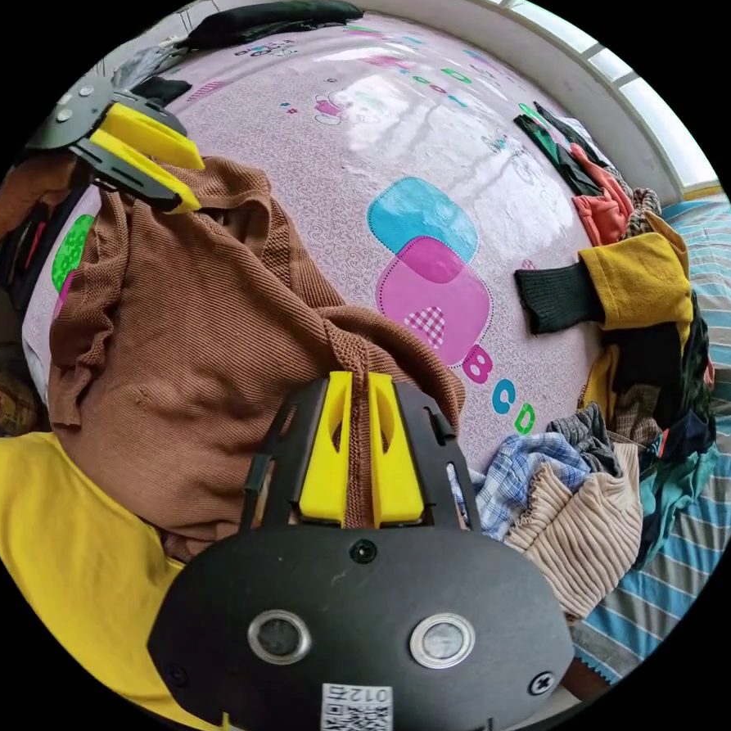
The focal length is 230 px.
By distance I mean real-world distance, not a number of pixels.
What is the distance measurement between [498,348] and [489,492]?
203mm

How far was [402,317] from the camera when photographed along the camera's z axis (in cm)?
27.2

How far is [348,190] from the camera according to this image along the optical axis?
25.6 cm

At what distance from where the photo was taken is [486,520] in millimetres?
252

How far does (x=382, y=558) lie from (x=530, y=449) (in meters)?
0.362

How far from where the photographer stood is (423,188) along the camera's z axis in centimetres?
27.9

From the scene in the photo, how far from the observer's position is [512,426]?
0.313 meters

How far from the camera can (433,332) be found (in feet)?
0.922

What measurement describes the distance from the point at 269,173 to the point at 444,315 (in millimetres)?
297

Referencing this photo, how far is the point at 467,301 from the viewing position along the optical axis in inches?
11.50

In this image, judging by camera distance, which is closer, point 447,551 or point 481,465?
point 447,551

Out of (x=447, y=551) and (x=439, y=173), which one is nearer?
(x=447, y=551)

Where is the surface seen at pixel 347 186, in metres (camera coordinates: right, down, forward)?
(-0.022, -0.244, 0.256)

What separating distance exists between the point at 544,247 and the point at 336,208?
396 millimetres

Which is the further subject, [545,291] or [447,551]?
[545,291]

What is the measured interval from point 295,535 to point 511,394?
359 mm

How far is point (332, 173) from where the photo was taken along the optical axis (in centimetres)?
25.1

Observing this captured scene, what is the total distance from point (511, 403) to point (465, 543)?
1.097 ft

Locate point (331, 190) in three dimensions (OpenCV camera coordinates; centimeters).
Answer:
(-4.3, -23.3, 25.1)

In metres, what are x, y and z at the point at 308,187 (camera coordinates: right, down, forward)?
(-0.073, -0.235, 0.243)

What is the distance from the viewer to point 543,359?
327 millimetres
